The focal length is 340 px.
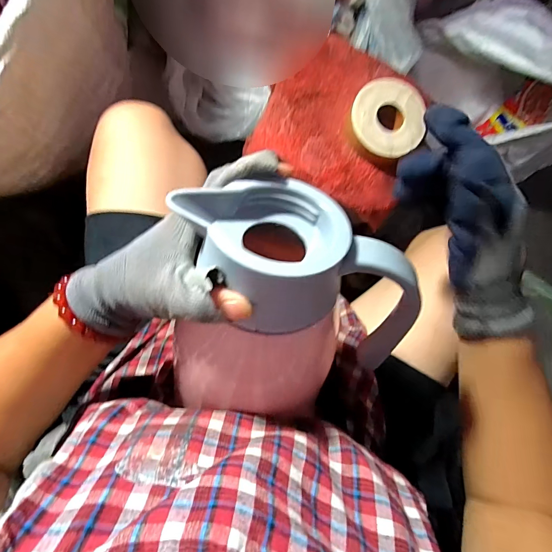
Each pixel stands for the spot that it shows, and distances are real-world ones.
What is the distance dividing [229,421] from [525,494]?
0.244 m

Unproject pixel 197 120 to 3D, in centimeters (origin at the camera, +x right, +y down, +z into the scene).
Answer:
(-14.0, -27.7, 61.2)

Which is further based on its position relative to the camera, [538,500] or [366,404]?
[366,404]

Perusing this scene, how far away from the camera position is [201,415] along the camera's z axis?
0.788 feet

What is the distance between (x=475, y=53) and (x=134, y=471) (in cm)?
85.9

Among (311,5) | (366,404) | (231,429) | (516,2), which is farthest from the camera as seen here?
(516,2)

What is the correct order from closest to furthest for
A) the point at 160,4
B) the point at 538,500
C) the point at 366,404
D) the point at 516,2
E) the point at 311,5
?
the point at 538,500
the point at 366,404
the point at 160,4
the point at 311,5
the point at 516,2

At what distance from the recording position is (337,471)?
0.234 meters

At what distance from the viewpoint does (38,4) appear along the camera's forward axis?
0.337m

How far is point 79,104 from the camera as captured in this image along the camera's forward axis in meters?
0.470

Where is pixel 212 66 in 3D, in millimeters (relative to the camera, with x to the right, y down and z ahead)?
(-112, -367, 603)

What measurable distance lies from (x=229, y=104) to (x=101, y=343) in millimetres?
522

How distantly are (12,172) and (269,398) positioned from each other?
43.0 centimetres

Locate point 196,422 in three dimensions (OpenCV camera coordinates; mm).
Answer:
(-53, 99, 232)

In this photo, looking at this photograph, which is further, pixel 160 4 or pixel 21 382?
pixel 160 4

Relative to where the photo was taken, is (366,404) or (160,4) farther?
(160,4)

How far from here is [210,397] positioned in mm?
266

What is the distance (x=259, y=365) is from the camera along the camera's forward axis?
0.249 meters

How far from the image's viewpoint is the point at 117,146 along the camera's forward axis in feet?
1.369

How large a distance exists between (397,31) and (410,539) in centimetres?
70.2

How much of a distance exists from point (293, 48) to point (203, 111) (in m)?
0.200

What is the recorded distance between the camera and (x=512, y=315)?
0.265 m

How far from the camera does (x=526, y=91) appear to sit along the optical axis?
0.822 metres
